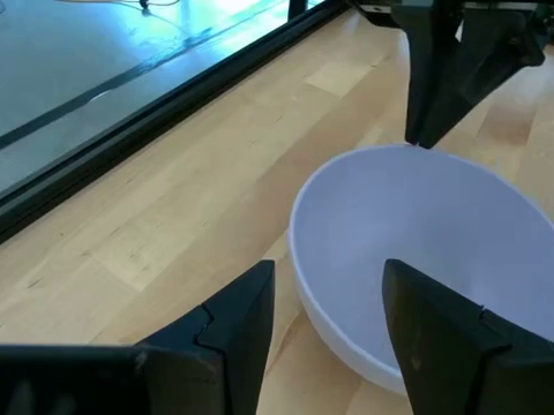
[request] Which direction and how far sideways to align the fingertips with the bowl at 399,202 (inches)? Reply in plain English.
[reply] Just about 2.6 in to the right.
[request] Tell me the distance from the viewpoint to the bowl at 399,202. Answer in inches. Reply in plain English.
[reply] Depth: 10.8 in.
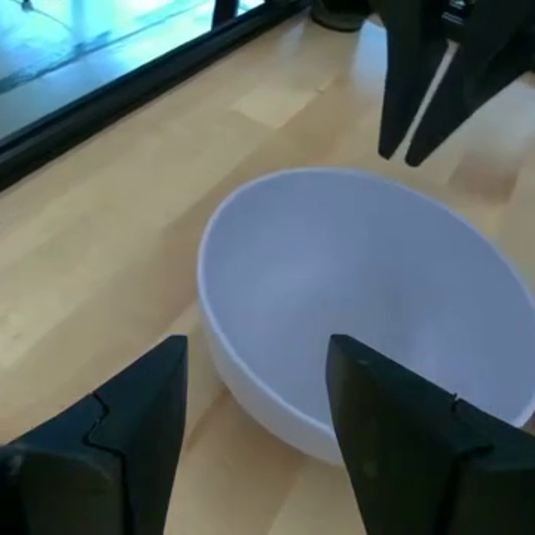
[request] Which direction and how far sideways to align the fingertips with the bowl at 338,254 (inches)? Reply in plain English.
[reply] Just about 2.4 in to the right.
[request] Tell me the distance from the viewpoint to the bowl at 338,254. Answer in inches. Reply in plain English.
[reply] Depth: 10.9 in.
